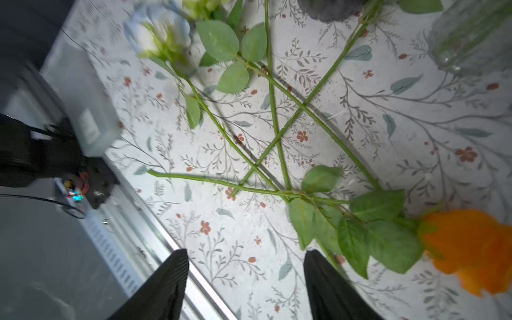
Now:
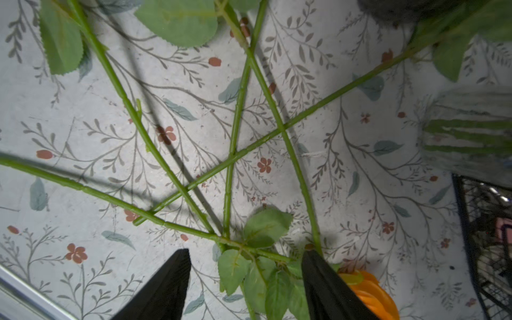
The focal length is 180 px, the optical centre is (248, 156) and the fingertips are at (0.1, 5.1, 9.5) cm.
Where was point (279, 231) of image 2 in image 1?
[331, 180]
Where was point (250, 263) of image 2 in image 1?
[313, 209]
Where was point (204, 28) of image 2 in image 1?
[244, 78]
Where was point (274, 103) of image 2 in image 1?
[293, 96]
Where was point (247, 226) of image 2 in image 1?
[303, 183]
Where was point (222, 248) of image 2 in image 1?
[288, 202]
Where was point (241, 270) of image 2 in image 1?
[310, 220]
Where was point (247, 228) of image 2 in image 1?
[304, 184]
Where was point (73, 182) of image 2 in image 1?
[201, 177]
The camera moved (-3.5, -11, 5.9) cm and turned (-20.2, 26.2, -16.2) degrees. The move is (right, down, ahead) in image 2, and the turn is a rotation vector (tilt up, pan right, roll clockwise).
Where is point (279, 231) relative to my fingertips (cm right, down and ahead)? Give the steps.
Match in image 1: (331, 180)
Lens distortion: small
With the camera's turn undone = (331, 180) rotated by (20.2, -26.2, 16.2) degrees = (244, 125)
Parallax in y = 125 - 231 = -106 px
Pixels from centre = 125 - 156 = -31 px
Depth = (focal length * move down - pixels from centre * move ahead) / parallax = (180 * (-11) - (-31) * 5.9) / (-106) = (-1980 - (-182.9)) / (-106) = -1797.1 / (-106) = 17.0 cm
Right of the camera ≈ 2.9 cm
Down from the camera ≈ 6.6 cm
From the fingertips = (right, down, depth) - fingertips = (2.9, 6.6, 17.0) - (0.1, 5.1, 9.5) = (2.8, 1.5, 7.5) cm
Would the fingertips close on that exact spot? no
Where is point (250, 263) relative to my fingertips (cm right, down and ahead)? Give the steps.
Match in image 1: (313, 209)
Lens distortion: small
With the camera's turn undone = (313, 209) rotated by (20.2, -26.2, 16.2) degrees = (220, 146)
Parallax in y = 146 - 263 = -117 px
Pixels from centre = 146 - 156 = -10 px
Depth = (focal length * move down - pixels from centre * move ahead) / parallax = (180 * (-11) - (-10) * 5.9) / (-117) = (-1980 - (-59)) / (-117) = -1921 / (-117) = 16.4 cm
Right of the camera ≈ 0.1 cm
Down from the camera ≈ 9.1 cm
From the fingertips = (right, down, depth) - fingertips = (0.1, 9.1, 16.4) - (0.1, 5.1, 9.5) = (0.0, 4.0, 6.9) cm
Would the fingertips close on that exact spot? no
